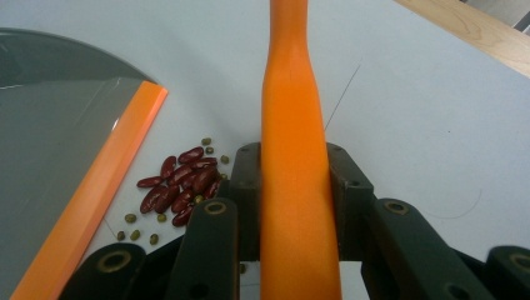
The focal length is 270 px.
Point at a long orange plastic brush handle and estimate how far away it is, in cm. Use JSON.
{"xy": [299, 259], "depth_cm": 7.3}
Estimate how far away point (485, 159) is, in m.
0.176
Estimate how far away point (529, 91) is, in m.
0.209
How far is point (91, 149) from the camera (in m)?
0.163
